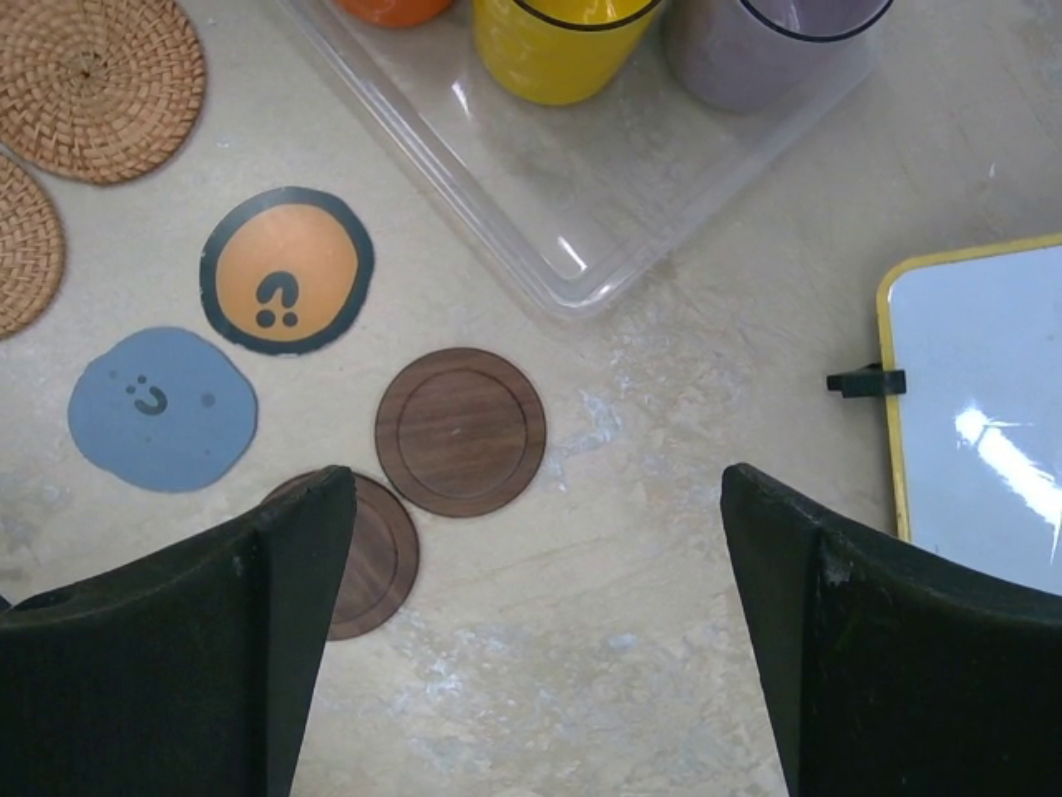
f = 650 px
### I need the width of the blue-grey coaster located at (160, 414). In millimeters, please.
83 mm wide.

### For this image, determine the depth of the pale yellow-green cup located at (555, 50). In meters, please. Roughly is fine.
0.29 m.

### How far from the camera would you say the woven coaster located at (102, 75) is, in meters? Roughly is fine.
I'd estimate 0.32 m.

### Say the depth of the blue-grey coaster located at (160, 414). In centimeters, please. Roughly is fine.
I'd say 33 cm.

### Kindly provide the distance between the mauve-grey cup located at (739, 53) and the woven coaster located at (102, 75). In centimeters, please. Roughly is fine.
Around 31 cm, point to point.

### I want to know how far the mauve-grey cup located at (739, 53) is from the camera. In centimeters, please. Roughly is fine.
The camera is 30 cm from the mauve-grey cup located at (739, 53).

